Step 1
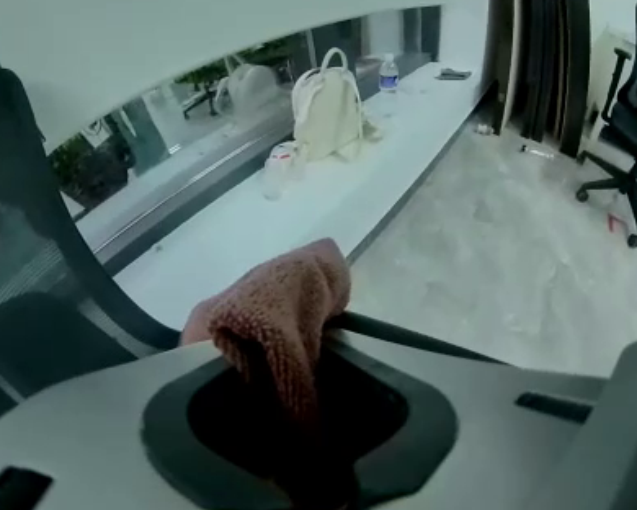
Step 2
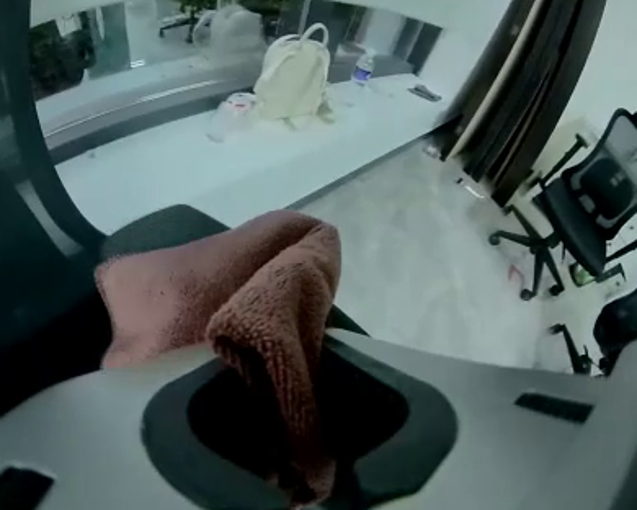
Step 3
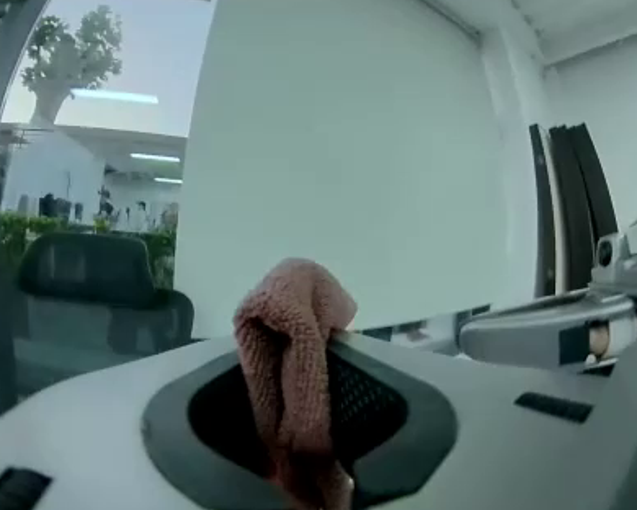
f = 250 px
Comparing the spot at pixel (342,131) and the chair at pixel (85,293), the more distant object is the spot at pixel (342,131).
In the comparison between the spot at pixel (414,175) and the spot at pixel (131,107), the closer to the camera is the spot at pixel (131,107).
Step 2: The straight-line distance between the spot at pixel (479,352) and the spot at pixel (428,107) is 121 centimetres.
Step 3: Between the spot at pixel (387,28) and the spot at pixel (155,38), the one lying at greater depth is the spot at pixel (387,28).
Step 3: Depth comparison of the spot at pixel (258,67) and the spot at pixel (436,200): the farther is the spot at pixel (436,200).
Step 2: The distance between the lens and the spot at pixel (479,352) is 101 centimetres.
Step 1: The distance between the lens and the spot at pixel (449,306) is 83 centimetres.
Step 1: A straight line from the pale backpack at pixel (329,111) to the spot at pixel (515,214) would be 97 centimetres long.
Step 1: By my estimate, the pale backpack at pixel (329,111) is 60 centimetres from the camera.
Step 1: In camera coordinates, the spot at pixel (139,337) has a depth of 27 centimetres.
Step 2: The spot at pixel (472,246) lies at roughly 128 centimetres from the camera.
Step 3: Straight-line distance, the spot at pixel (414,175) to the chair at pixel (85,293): 119 centimetres.
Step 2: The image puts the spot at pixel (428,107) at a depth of 112 centimetres.
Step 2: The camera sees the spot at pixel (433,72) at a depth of 121 centimetres.
